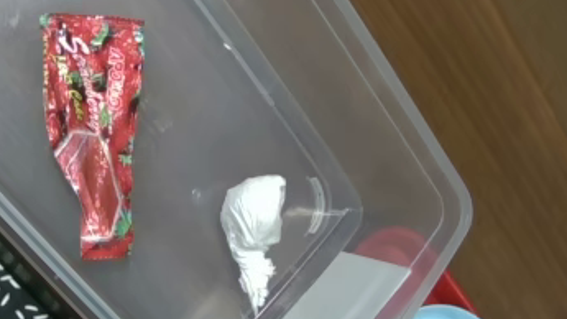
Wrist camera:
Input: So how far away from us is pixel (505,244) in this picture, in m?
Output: Approximately 0.486 m.
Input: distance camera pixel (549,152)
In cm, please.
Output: Approximately 52.9 cm.
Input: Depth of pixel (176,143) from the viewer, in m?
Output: Approximately 0.331 m.
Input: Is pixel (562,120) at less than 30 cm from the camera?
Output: No.
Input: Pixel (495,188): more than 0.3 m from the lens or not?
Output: Yes.
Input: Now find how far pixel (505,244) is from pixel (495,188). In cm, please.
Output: Approximately 5.1 cm.
